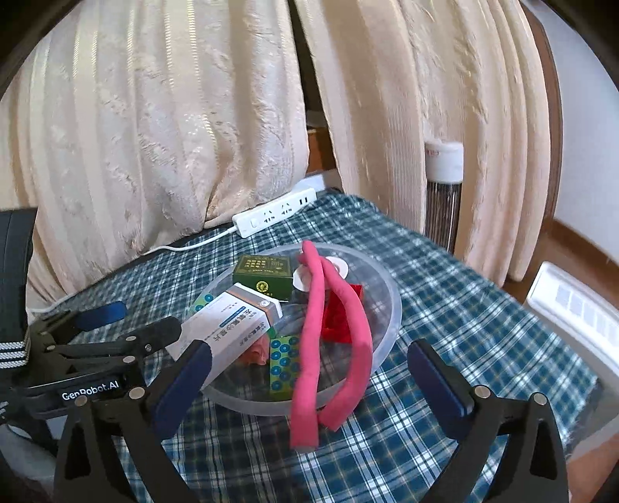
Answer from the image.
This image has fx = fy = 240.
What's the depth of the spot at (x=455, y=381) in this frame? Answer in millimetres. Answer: Around 69 millimetres.
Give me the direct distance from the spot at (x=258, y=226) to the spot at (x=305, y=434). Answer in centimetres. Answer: Around 41.0 centimetres, point to point.
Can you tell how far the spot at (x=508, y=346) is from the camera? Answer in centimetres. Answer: 16.1 centimetres from the camera.
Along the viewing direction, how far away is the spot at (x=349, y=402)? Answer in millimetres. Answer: The camera is 126 millimetres from the spot at (x=349, y=402).
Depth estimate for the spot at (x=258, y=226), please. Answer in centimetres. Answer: The spot at (x=258, y=226) sits about 46.2 centimetres away.
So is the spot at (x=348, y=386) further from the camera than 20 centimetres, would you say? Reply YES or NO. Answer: NO
